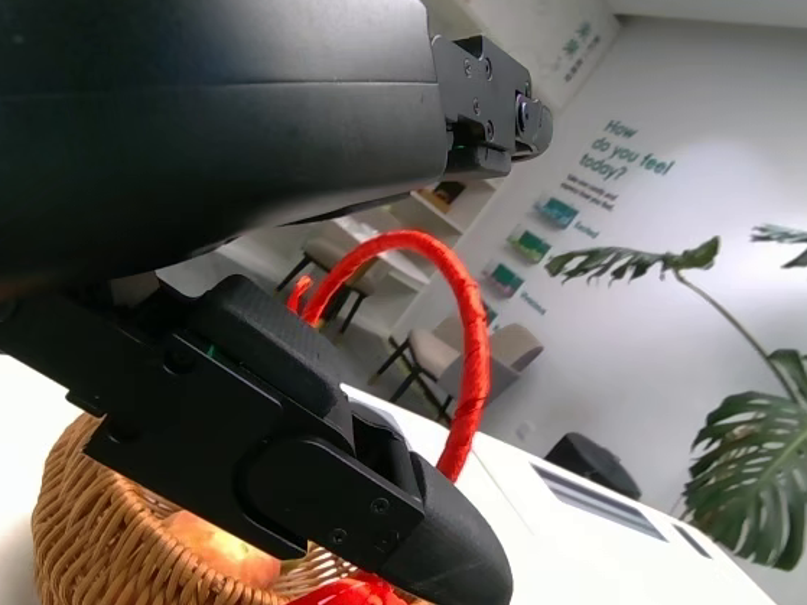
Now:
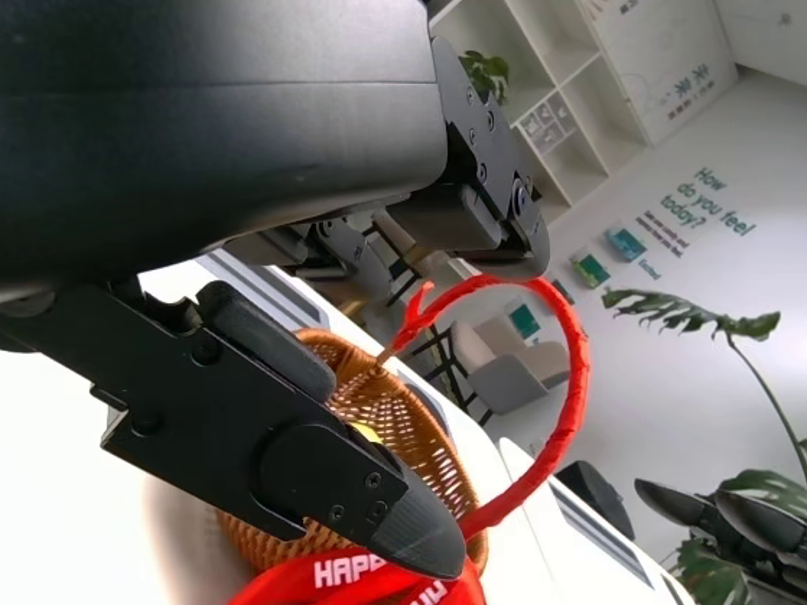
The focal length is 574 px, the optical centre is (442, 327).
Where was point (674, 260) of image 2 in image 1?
[607, 214]
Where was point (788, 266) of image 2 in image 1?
[714, 192]
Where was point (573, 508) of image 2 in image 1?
[563, 483]
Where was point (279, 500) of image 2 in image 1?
on the gripper
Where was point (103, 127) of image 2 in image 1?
on the gripper
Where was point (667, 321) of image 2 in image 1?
[614, 273]
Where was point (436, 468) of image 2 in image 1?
hidden
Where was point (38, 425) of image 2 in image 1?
out of view
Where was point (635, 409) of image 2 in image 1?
[608, 367]
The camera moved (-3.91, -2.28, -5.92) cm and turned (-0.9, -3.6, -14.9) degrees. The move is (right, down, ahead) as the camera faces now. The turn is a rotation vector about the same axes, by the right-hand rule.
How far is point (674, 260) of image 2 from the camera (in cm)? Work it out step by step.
Match in image 1: (607, 214)
Lens distortion: small
Corrected for the turn = (607, 214) rotated by (0.9, 3.6, 14.9) degrees = (672, 254)
Shift in y = 254 − 260 = -6 px, too small to triangulate
Depth ≈ 340.5 cm
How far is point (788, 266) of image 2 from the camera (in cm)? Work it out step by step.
Match in image 1: (714, 192)
Lens distortion: small
Corrected for the turn = (714, 192) rotated by (0.9, 3.6, 14.9) degrees = (788, 260)
Shift in y = 260 − 266 = -6 px, too small to triangulate
Depth ≈ 295.8 cm
